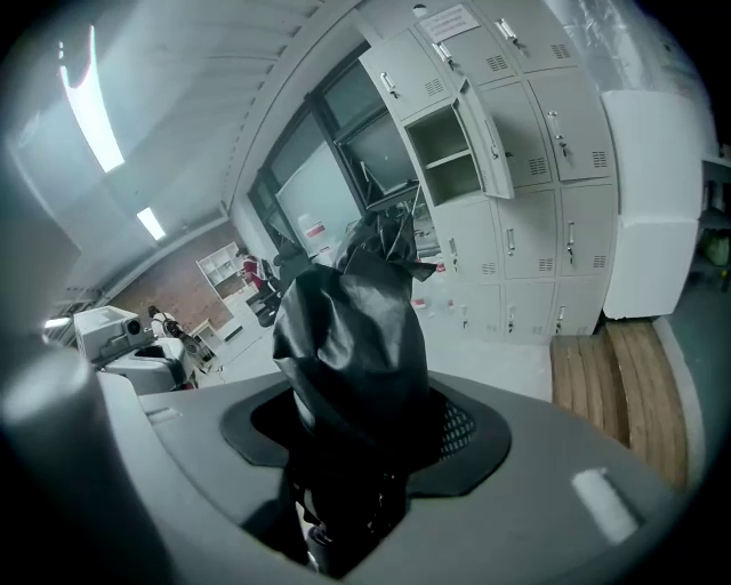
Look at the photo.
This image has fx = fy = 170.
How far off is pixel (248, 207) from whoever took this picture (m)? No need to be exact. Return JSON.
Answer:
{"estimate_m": 3.25}
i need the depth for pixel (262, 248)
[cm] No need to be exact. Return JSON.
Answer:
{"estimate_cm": 353}
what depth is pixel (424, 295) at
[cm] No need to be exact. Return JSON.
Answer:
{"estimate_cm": 138}
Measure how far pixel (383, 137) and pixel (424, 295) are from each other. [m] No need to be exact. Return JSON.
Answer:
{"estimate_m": 1.61}
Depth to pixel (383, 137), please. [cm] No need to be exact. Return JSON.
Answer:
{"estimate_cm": 141}
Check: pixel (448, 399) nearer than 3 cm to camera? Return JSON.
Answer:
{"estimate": false}
